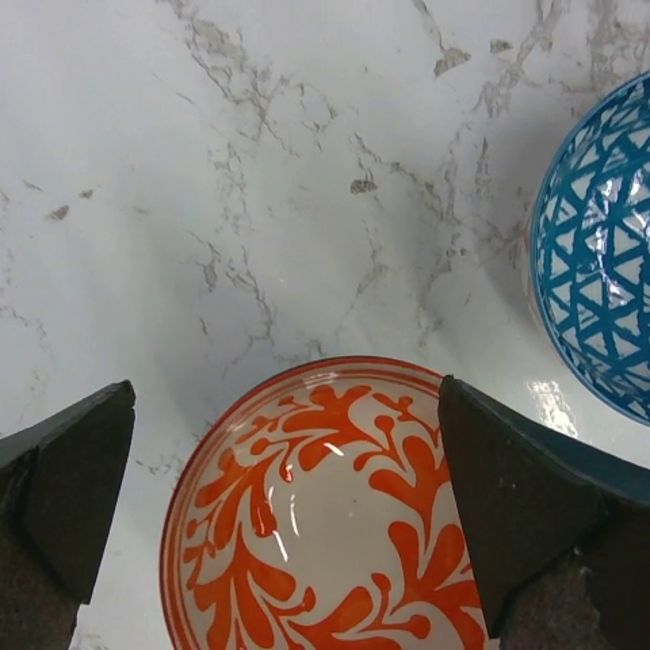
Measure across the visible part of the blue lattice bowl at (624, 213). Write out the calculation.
Real size ≈ 9.9 cm
Edges: (622, 87), (622, 412)
Apparent size = 412 - 87 = 325 px
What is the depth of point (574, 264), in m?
0.208
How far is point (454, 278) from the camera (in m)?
0.220
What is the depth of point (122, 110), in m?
0.218
